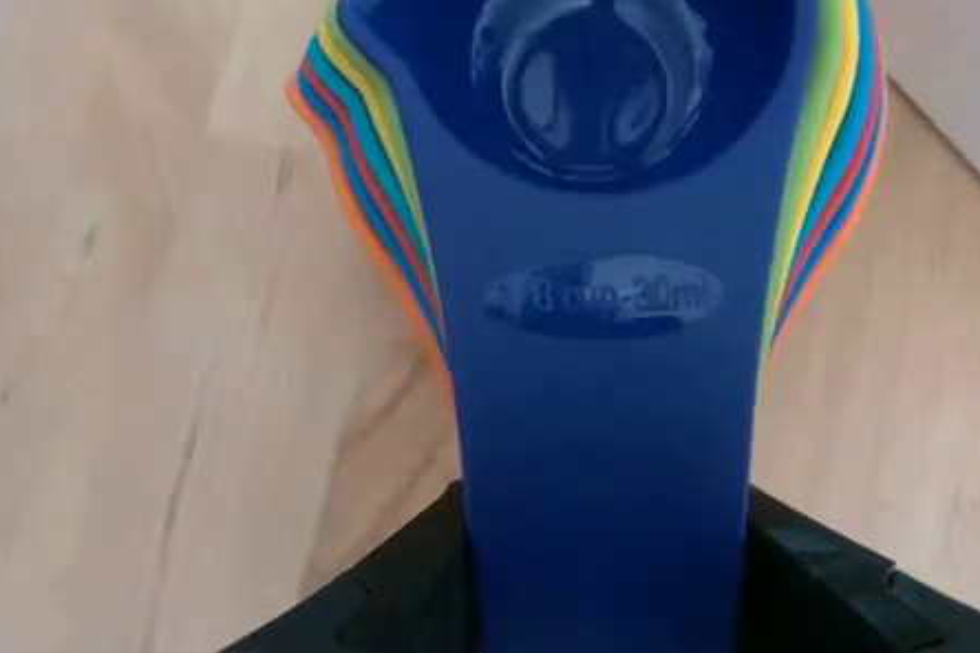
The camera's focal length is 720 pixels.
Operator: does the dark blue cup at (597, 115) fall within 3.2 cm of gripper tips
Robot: no
